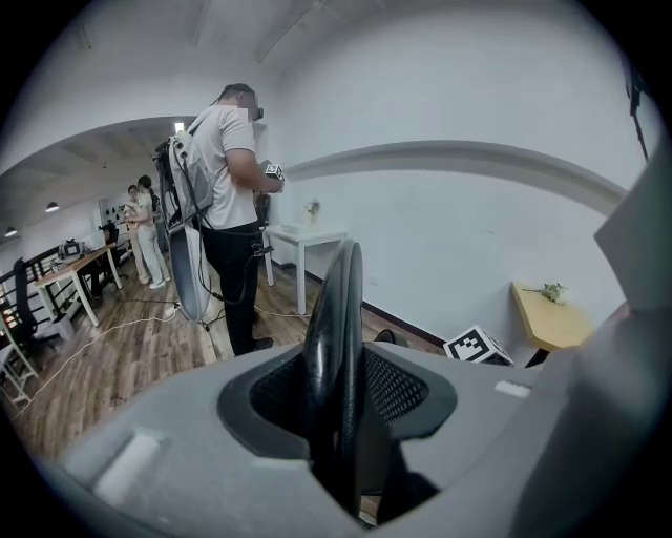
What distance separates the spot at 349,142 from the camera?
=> Around 1.15 m
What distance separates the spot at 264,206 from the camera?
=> Around 2.26 m
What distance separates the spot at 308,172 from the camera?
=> Around 1.80 m
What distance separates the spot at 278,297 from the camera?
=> Around 1.77 m
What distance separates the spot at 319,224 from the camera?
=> Around 1.87 m
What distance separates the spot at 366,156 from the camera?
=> Around 1.23 m
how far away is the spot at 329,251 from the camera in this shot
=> Around 1.83 m
